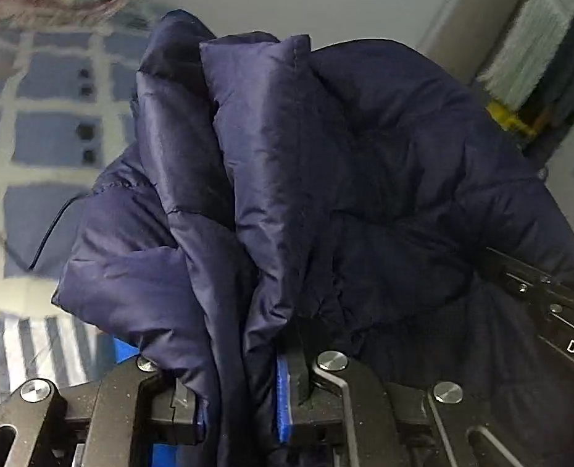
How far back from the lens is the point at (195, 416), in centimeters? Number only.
7
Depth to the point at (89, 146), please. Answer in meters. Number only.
0.41
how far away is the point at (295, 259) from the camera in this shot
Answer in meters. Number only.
0.09
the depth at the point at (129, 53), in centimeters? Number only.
63
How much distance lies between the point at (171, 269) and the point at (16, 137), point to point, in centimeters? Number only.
41
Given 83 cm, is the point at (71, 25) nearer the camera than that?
Yes.
